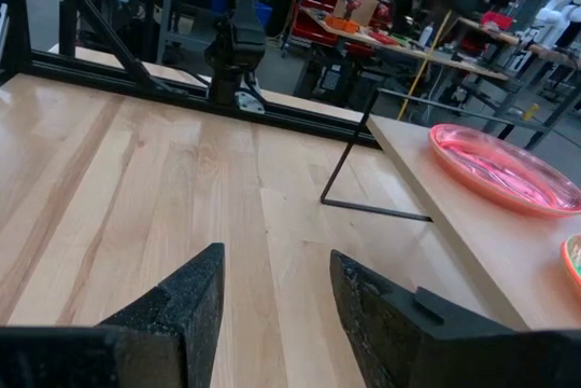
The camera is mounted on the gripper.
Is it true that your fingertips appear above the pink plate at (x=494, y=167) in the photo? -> no
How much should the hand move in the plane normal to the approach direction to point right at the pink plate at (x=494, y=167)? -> right by 0.264 m / down by 0.047 m
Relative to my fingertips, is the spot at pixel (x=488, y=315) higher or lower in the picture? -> lower
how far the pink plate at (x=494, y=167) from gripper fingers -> 0.374 m
